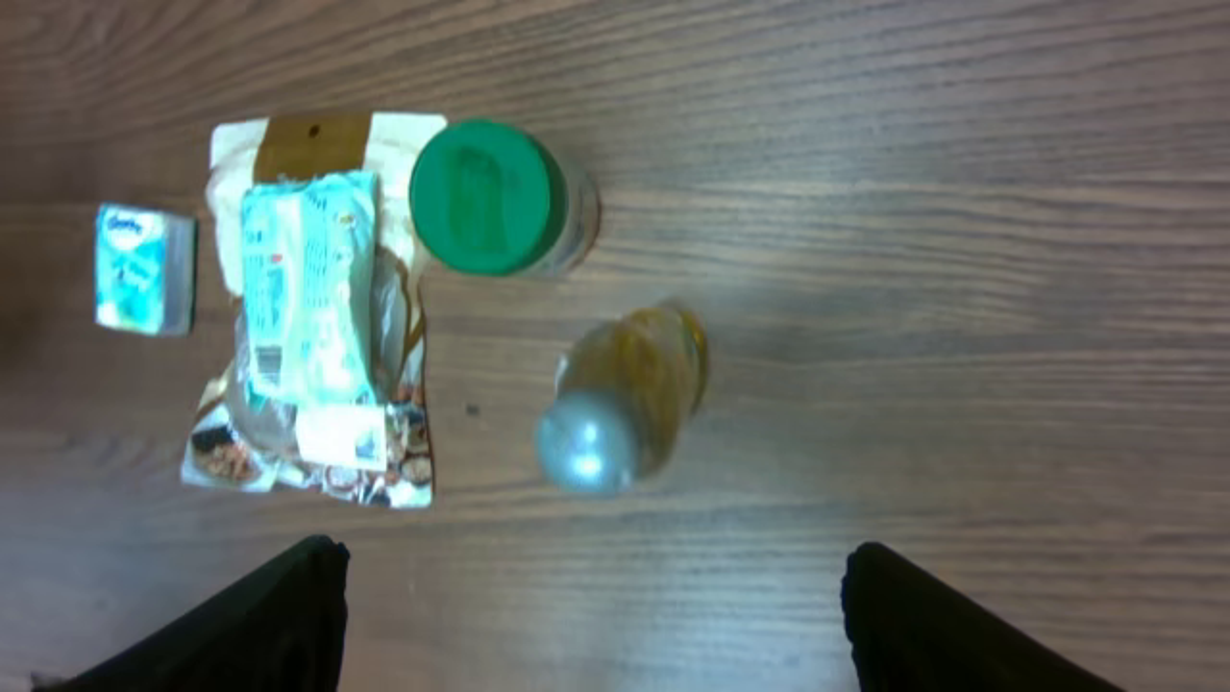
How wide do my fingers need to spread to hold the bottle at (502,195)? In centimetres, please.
6.2 centimetres.
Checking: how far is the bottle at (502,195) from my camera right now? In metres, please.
0.260 metres.
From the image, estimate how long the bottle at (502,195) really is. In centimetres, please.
9.1 centimetres.
